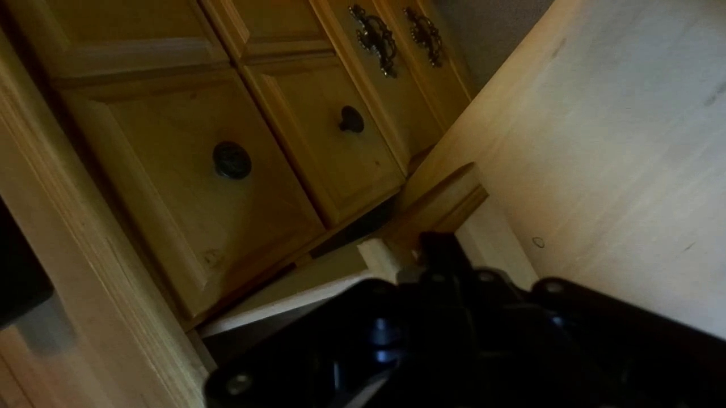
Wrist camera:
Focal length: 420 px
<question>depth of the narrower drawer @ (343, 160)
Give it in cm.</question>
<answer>42.7</answer>
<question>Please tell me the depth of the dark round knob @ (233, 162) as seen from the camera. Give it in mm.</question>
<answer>311</answer>
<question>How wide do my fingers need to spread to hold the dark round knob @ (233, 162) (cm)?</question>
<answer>2.8</answer>
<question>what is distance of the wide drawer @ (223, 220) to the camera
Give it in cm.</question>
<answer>31.0</answer>
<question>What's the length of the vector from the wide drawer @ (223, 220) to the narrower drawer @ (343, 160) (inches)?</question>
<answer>6.1</answer>
